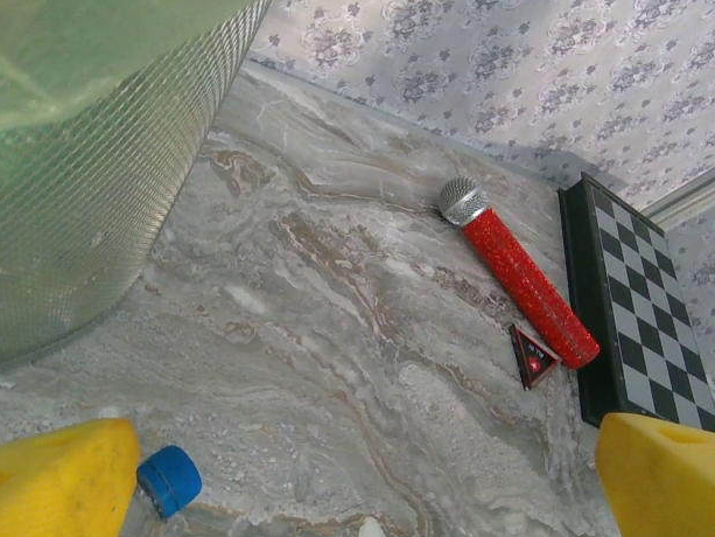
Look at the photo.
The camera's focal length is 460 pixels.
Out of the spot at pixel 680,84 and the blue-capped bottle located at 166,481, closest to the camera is the blue-capped bottle located at 166,481.
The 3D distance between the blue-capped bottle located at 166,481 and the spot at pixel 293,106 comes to 35.9 cm.
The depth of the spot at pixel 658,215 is 80.2 cm.
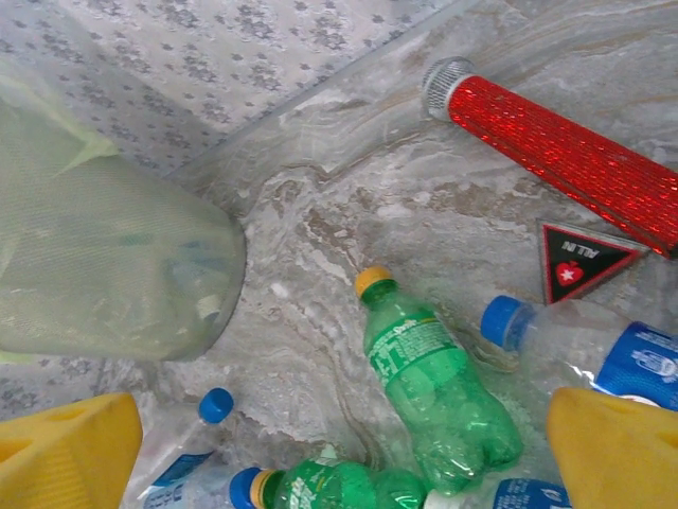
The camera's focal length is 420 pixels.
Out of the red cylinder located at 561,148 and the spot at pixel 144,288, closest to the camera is the red cylinder located at 561,148.
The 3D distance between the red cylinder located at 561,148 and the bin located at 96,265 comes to 39.0 cm.
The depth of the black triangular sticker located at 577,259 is 25.9 cm.
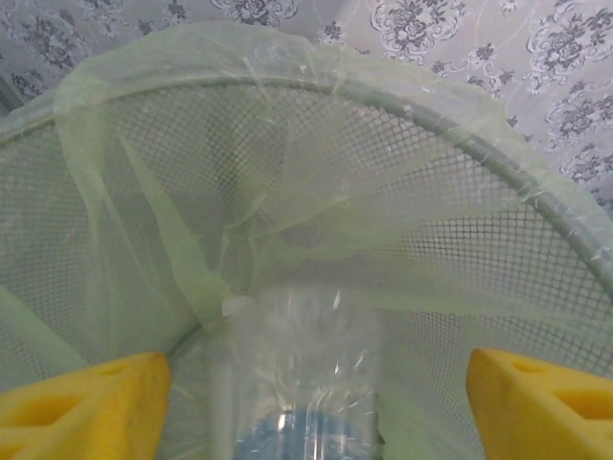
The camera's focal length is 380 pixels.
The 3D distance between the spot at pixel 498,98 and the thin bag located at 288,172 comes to 22.9 cm.
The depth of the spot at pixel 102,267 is 19.6 cm.
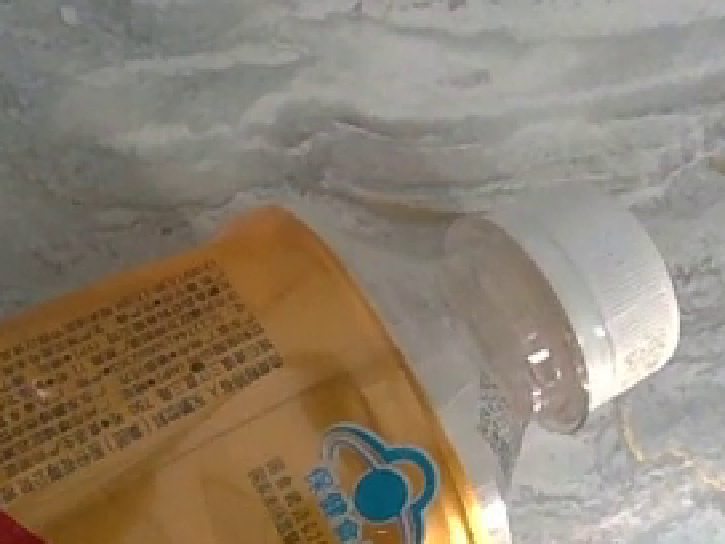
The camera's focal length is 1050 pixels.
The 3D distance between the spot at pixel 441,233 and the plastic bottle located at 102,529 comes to 8.5 cm.
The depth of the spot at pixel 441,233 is 17.0 cm.
